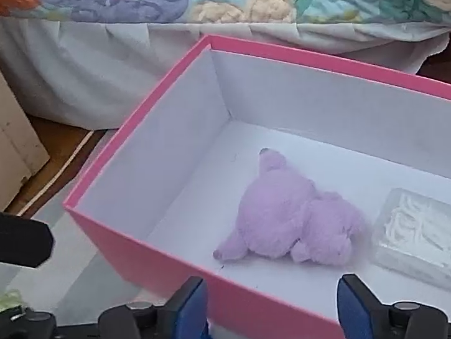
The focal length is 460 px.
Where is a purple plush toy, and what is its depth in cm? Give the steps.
Position in the image: (285, 215)
Opposite edges: (240, 202), (351, 254)
Span in the image = sqrt((351 - 240)^2 + (254 - 202)^2) = 123 px
Real span: about 9.9 cm
Distance from the camera = focal length * real span / span in the image = 460 * 9.9 / 123 = 37.0 cm
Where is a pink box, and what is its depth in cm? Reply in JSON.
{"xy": [157, 198], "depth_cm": 40.1}
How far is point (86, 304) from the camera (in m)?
0.37
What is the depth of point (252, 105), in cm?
45.0
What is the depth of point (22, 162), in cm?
45.9
